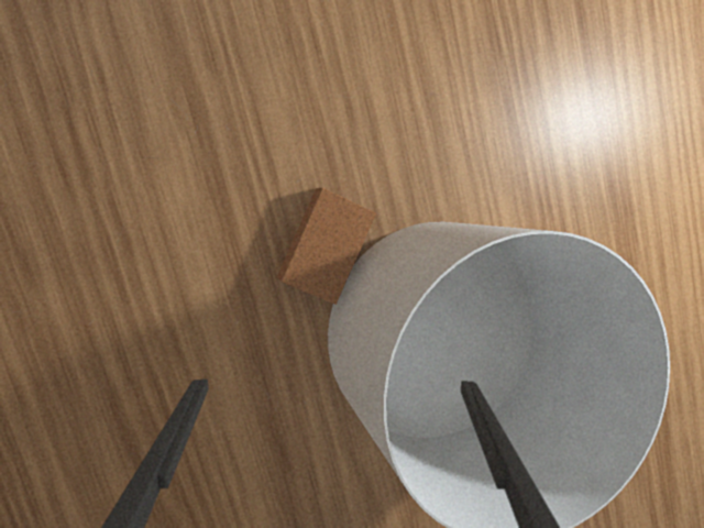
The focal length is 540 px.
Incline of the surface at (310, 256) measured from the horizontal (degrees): 0°
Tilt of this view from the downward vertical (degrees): 16°
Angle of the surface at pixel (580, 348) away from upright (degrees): 0°
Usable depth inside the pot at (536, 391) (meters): 0.15 meters
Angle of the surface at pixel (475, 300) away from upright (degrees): 90°
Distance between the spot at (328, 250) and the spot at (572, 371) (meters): 0.22 meters
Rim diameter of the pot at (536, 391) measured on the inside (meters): 0.19 meters
